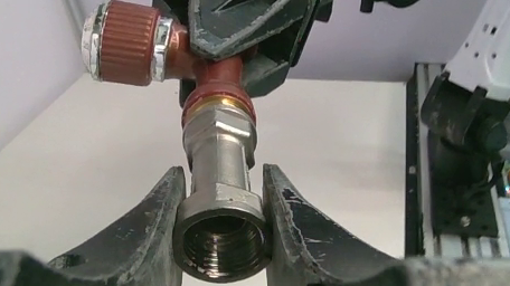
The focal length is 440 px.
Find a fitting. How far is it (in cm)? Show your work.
Position in the image: (133, 45)
Edges: (134, 84), (143, 6)
Apparent size = √((143 − 134)² + (84 − 6)²) = 79 px
Physical size ≈ 3.3 cm
Depth = focal length × physical size ÷ apparent size = 440 × 3.3 ÷ 79 = 18.4 cm
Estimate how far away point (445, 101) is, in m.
0.50
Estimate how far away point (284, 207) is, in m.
0.10
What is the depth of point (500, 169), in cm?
55.8
